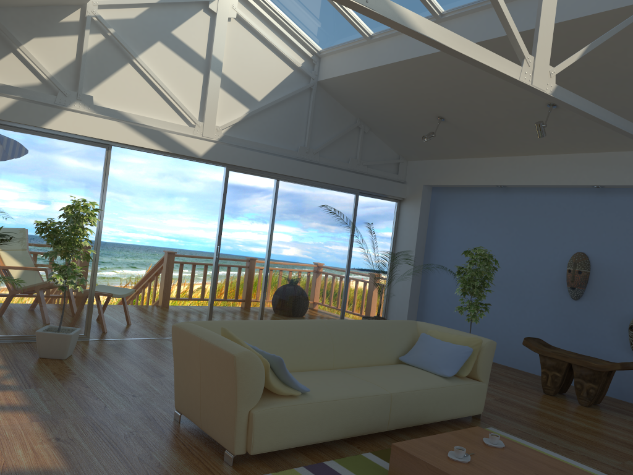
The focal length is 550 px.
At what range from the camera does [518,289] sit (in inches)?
263

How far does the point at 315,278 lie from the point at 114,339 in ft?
8.64

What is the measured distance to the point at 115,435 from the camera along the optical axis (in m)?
3.25

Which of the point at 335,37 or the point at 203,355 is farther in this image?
the point at 335,37

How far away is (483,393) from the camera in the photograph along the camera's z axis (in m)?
4.30

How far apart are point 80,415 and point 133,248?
29.9 ft

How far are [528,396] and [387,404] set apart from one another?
7.84 ft

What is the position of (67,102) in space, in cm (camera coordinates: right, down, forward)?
(-235, -128, 519)

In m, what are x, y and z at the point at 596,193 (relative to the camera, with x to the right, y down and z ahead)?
(3.09, -0.48, 6.04)

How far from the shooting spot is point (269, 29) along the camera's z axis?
21.4ft

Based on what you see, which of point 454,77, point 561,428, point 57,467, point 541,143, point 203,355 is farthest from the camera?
point 541,143

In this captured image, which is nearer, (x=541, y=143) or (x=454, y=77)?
(x=454, y=77)

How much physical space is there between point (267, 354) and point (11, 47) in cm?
380

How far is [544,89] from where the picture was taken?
299cm

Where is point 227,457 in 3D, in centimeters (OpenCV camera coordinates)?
(-49, 122, 305)

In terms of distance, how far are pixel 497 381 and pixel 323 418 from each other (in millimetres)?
3198

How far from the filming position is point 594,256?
6000 mm

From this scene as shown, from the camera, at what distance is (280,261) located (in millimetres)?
6838

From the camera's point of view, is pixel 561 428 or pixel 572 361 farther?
pixel 572 361

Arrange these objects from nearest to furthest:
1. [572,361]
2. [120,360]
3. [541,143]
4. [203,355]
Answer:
[203,355] → [120,360] → [572,361] → [541,143]

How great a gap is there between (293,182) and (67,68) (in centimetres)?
281

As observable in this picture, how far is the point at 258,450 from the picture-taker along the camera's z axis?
120 inches

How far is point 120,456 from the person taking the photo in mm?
2988
